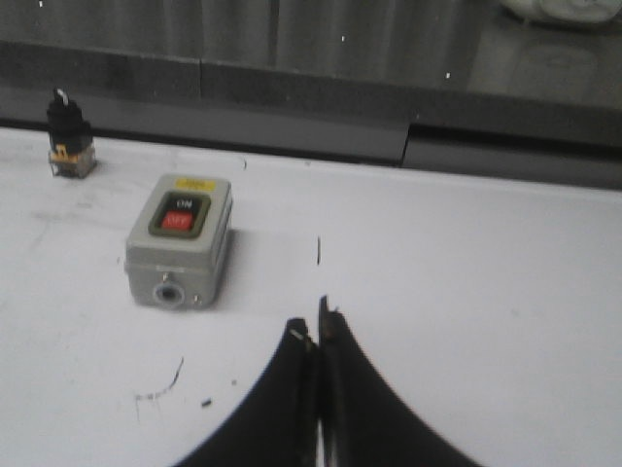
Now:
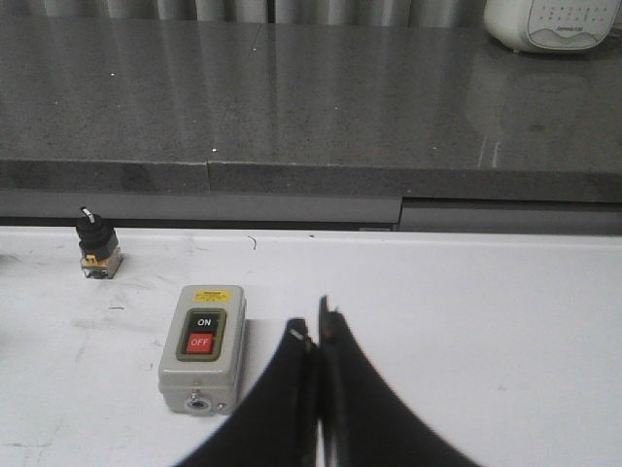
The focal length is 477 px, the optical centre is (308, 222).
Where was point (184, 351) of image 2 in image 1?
[158, 226]
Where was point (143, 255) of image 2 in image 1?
[120, 163]
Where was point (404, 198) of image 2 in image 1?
[411, 128]
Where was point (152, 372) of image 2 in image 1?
[118, 265]
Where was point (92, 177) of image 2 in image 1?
[70, 70]
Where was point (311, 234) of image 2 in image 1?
[307, 162]
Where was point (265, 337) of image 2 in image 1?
[250, 246]
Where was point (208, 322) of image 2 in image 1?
[189, 204]
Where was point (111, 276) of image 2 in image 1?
[82, 177]
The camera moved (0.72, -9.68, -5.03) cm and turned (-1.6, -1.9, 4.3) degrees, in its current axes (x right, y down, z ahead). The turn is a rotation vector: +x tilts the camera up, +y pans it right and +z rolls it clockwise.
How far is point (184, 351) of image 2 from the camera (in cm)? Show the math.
In image 1: (158, 226)
Lens distortion: small
Corrected for the turn = (158, 226) rotated by (1.6, 1.9, -4.3) degrees = (175, 223)
Shift in y = 223 − 351 = -128 px
Pixels from centre = 223 − 222 = 1 px
Depth = (focal length × move down − pixels from centre × move ahead) / shift = (477 × (-9.68) − 1 × (-5.03)) / (-128) = (-4617.36 − (-5.03)) / (-128) = -4612.33 / (-128) = 36.0 cm
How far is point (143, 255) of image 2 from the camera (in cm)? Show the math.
In image 1: (120, 163)
Lens distortion: small
Corrected for the turn = (120, 163) rotated by (1.6, 1.9, -4.3) degrees = (133, 164)
Shift in y = 164 − 255 = -91 px
Pixels from centre = 164 − 222 = -58 px
Depth = (focal length × move down − pixels from centre × move ahead) / shift = (477 × (-9.68) − (-58) × (-5.03)) / (-91) = (-4617.36 − 291.74) / (-91) = -4909.1 / (-91) = 53.9 cm
